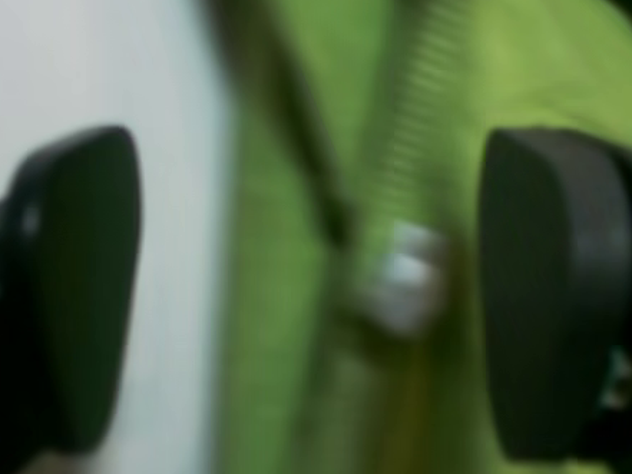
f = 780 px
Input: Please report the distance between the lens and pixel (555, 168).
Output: approximately 83 mm
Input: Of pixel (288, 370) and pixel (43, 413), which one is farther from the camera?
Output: pixel (288, 370)
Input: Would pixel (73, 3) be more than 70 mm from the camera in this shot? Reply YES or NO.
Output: YES
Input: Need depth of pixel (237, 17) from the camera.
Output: approximately 149 mm
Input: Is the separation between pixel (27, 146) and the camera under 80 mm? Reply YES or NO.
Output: NO
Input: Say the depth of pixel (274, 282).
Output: approximately 146 mm
